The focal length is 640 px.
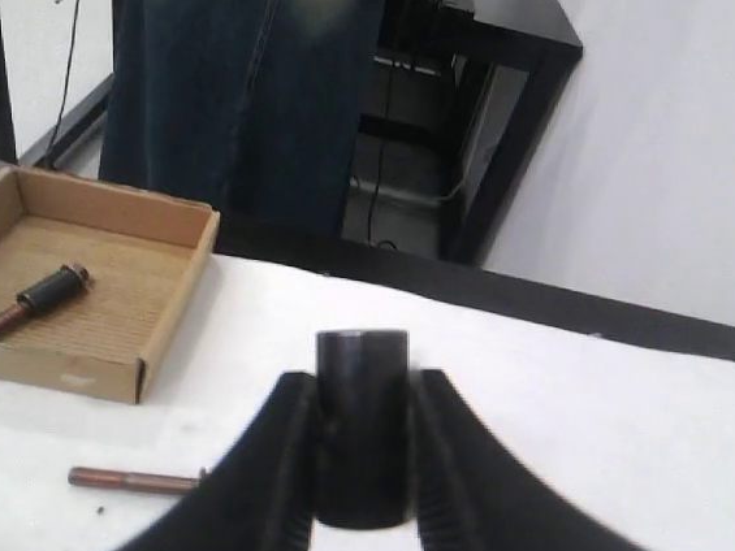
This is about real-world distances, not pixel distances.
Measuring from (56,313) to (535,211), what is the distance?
3.253 ft

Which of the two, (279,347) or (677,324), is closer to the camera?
(279,347)

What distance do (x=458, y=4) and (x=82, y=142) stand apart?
118.7 centimetres

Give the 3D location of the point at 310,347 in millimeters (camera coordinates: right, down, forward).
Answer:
(-39, 50, 442)

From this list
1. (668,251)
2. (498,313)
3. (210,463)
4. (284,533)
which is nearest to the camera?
(284,533)

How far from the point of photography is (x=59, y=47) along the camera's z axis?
2179mm

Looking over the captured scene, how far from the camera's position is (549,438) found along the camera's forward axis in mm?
429

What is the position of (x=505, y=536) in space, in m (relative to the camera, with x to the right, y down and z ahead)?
(0.014, 0.027, 0.069)

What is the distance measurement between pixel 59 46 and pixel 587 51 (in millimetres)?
1840

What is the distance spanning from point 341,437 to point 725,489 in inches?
16.35

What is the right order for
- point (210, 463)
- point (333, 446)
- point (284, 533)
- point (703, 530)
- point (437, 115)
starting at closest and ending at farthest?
point (284, 533), point (333, 446), point (210, 463), point (703, 530), point (437, 115)

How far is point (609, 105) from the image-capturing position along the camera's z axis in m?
1.00

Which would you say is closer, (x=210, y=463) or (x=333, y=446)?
(x=333, y=446)

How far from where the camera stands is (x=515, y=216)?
1.36m

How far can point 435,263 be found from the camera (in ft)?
1.81

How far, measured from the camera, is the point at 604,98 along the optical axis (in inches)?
40.49

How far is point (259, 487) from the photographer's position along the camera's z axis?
8.0 cm

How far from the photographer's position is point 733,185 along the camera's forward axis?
0.66m

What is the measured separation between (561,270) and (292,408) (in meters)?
1.01

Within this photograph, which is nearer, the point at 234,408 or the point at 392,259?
the point at 234,408

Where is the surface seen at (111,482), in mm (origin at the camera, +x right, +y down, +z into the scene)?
(-131, 106, 333)

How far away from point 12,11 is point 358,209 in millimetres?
1578

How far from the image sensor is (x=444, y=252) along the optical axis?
69.20 inches
